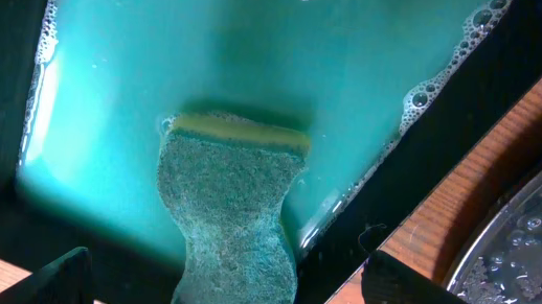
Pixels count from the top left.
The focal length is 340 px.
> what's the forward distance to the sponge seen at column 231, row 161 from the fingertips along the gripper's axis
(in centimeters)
6cm.
